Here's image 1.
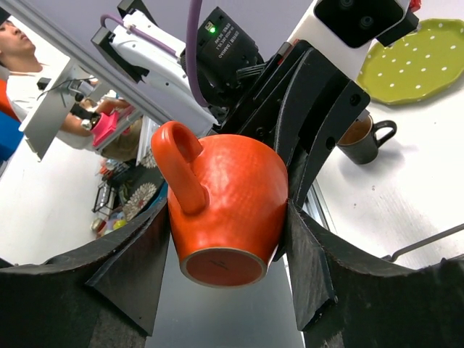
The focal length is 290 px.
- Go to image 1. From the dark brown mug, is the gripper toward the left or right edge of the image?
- Left
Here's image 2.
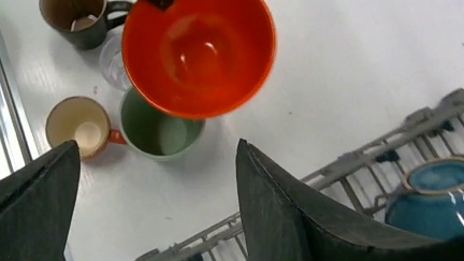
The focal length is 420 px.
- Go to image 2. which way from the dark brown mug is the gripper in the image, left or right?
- Right
